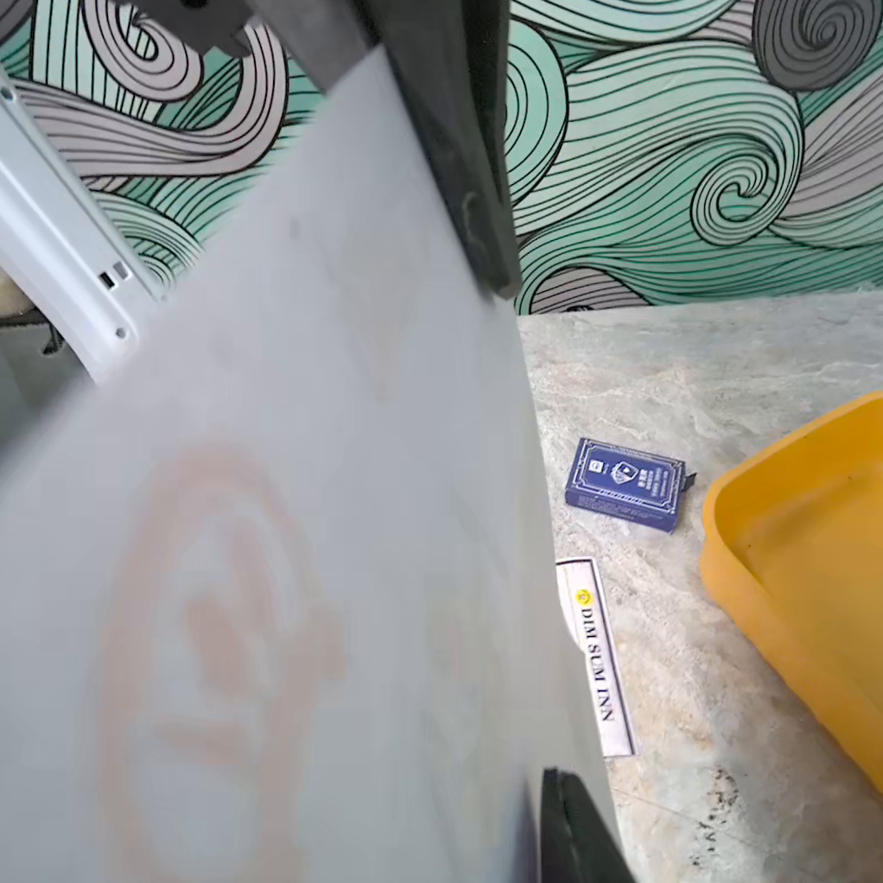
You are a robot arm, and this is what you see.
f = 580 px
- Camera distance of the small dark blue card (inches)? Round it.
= 19
